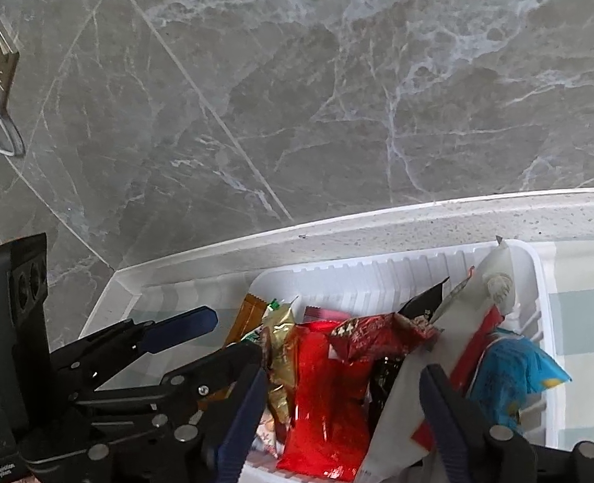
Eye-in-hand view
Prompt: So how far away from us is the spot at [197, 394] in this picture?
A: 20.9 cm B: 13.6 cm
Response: B

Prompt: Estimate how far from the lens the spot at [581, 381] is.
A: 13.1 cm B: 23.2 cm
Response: A

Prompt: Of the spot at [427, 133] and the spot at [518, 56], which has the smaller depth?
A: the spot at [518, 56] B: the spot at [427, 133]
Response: A

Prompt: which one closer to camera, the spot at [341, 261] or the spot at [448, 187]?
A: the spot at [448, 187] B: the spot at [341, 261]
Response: A

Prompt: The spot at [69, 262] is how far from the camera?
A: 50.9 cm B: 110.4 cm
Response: A

